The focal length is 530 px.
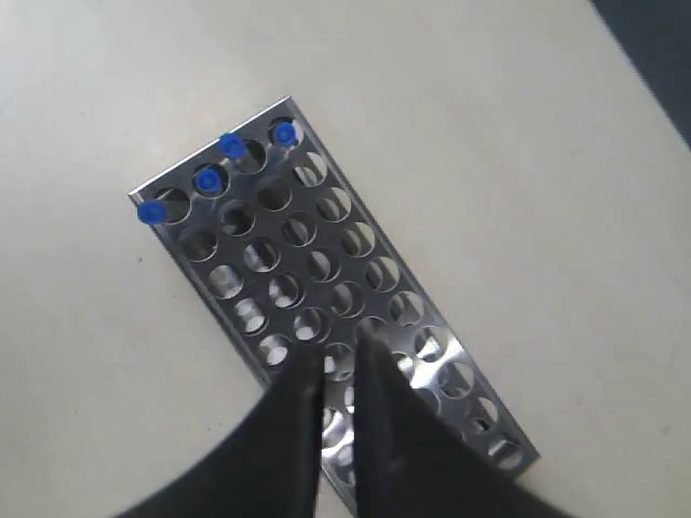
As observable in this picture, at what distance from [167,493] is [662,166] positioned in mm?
515

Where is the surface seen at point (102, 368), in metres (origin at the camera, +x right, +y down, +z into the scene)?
(-0.163, 0.089, 0.362)

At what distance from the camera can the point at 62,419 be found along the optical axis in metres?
0.354

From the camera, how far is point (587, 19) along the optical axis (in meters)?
0.471

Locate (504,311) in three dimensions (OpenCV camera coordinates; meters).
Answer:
(0.128, 0.059, 0.427)

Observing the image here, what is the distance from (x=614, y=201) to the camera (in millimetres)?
458

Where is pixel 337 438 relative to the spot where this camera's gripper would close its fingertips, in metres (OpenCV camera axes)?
(-0.003, 0.084, 0.187)

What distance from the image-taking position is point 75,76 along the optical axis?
37.9 cm

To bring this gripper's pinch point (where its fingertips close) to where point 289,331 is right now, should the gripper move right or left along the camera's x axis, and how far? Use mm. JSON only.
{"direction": "left", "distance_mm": 31}

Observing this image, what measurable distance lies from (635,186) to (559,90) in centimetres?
10.6

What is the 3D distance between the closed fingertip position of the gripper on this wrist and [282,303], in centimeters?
19.5

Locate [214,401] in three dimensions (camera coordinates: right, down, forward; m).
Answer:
(-0.091, 0.115, 0.374)

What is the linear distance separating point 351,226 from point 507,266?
6.82 inches

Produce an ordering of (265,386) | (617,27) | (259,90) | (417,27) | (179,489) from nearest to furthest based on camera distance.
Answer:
(179,489) < (265,386) < (259,90) < (417,27) < (617,27)

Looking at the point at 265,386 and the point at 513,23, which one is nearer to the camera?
the point at 265,386

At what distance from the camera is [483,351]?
420mm

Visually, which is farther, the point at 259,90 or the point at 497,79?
the point at 497,79

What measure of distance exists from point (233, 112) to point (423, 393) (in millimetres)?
241

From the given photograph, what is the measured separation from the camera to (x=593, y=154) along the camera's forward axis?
1.505 feet

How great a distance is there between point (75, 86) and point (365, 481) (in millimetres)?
372

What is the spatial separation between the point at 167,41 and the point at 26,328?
223 mm

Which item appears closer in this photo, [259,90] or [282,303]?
[282,303]

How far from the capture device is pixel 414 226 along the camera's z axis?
0.420 meters

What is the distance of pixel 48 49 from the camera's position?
1.237 feet

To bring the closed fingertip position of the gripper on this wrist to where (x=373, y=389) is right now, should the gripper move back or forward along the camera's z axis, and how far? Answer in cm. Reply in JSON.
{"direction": "back", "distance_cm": 2.7}

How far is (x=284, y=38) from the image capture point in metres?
0.413

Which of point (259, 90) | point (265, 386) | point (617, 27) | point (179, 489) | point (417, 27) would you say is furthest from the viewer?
point (617, 27)
